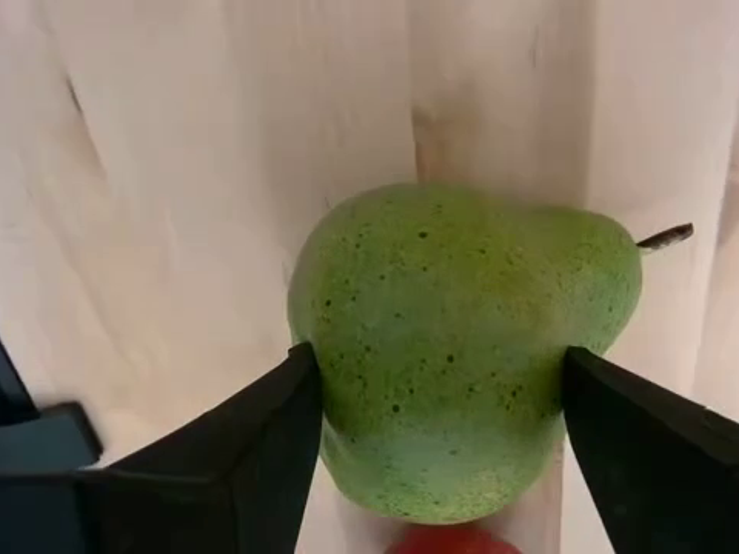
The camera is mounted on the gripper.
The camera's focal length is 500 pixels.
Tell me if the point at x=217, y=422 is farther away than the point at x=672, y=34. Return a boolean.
False
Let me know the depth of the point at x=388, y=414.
Approx. 9.5 centimetres
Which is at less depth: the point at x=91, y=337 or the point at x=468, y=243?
The point at x=468, y=243
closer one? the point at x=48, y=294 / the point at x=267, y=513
The point at x=267, y=513
